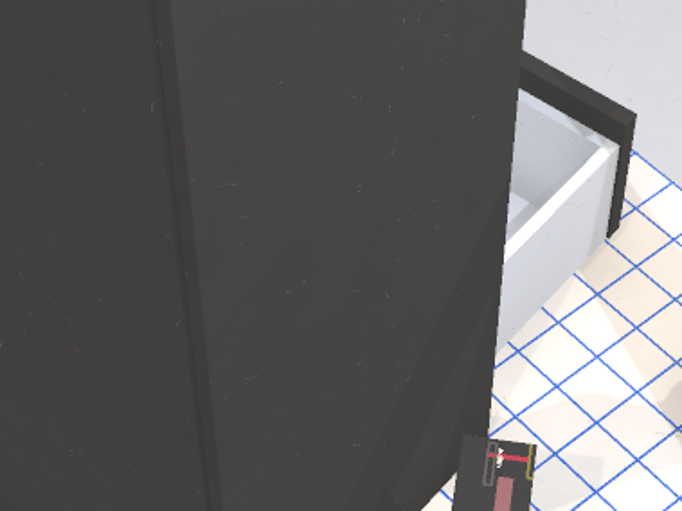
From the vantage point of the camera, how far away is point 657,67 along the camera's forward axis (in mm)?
2349

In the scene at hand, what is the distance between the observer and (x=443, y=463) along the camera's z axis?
1160 mm

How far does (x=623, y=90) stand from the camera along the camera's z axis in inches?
91.58

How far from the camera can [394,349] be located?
1006mm
